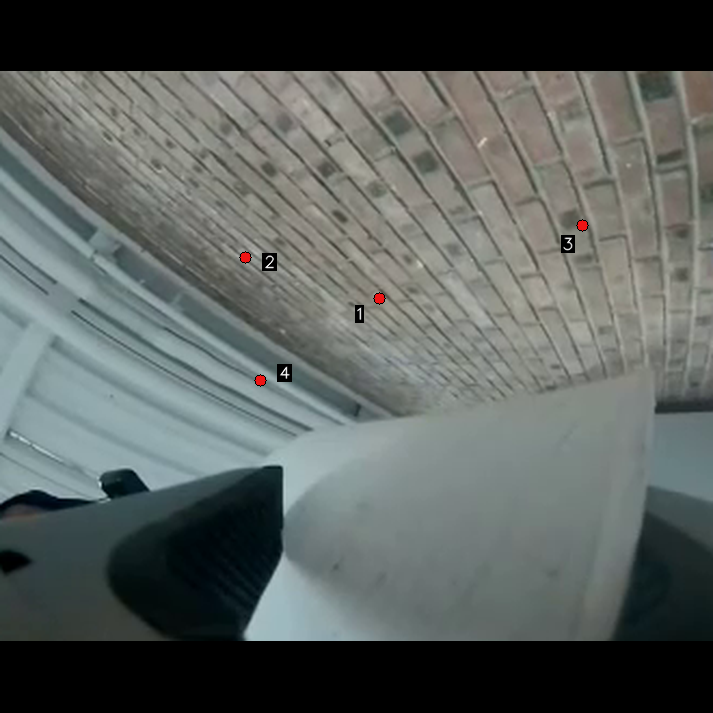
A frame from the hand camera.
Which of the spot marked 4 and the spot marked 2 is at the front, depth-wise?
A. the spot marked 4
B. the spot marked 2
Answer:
B
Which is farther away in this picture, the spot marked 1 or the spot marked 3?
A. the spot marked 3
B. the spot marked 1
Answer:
B
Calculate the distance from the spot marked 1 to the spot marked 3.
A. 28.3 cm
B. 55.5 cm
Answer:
B
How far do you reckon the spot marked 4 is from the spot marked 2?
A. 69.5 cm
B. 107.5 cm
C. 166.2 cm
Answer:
A
